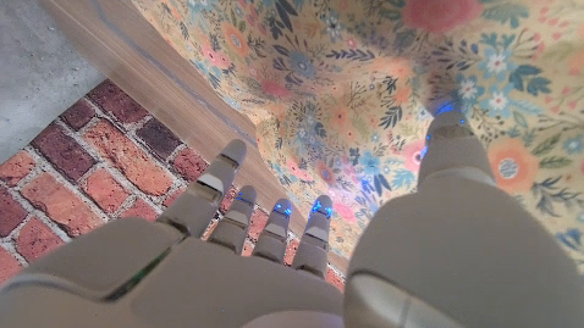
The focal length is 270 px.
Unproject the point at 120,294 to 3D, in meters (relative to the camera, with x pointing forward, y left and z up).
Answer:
(0.056, 0.038, -0.026)

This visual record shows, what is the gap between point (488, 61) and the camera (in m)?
0.099

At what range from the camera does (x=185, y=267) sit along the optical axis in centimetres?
6.6

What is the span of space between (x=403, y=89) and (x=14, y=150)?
72.6cm

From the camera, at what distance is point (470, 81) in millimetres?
105

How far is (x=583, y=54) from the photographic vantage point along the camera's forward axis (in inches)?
3.38

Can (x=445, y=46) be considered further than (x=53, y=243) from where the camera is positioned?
No

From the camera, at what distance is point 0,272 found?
453 mm

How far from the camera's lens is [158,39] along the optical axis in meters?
0.309

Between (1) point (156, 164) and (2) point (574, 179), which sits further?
(1) point (156, 164)

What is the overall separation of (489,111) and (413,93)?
28 millimetres

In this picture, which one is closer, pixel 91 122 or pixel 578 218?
pixel 578 218

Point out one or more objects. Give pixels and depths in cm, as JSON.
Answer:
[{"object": "paper", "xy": [479, 37], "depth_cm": 9.6}]

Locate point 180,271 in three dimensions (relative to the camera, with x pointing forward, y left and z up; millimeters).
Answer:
(65, 28, -25)

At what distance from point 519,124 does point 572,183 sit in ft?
0.086

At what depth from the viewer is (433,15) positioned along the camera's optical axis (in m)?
0.098

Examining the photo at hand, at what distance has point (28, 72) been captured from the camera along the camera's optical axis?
54.8 cm

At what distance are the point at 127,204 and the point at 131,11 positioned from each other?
1.174ft
